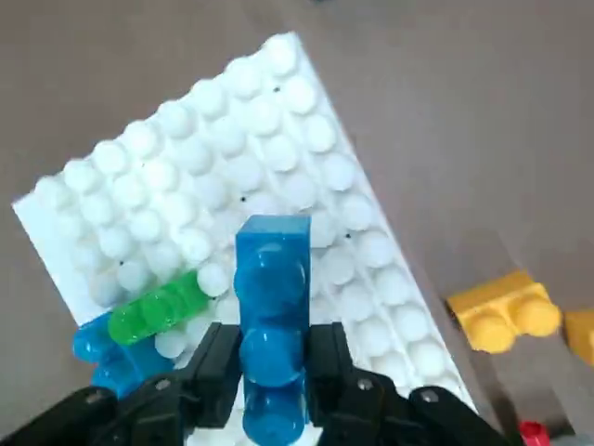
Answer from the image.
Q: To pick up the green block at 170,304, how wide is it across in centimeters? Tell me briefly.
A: Something like 3.0 cm.
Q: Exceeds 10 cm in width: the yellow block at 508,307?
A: no
